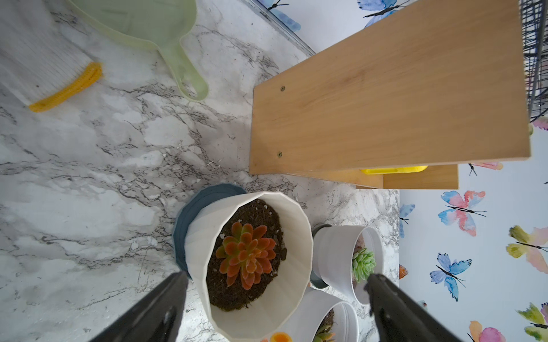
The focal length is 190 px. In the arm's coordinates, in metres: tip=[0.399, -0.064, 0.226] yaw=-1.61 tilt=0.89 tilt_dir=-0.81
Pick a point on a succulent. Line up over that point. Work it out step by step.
Succulent: at (246, 252)
Spot straight below the gripper: (206, 247)
Error right in the picture ≈ 0.048 m
Error up in the picture ≈ -0.013 m
Picture right, in the arm's axes = (cos(yaw), sin(yaw)) = (cos(-1.61), sin(-1.61)) = (-0.039, -0.999)
Picture up, in the arm's axes = (-sin(yaw), cos(yaw)) = (0.999, -0.039)
Move = error right × picture right + error up × picture up = 0.048 × (-0.039, -0.999) + (-0.013) × (0.999, -0.039) = (-0.015, -0.047) m
Goal = tip + move = (0.399, -0.064) + (-0.015, -0.047) = (0.384, -0.111) m
Distance to move = √((-0.015)² + (-0.047)²) = 0.049 m
Already lined up (within 0.02 m)? 0.049 ≥ 0.02, so no
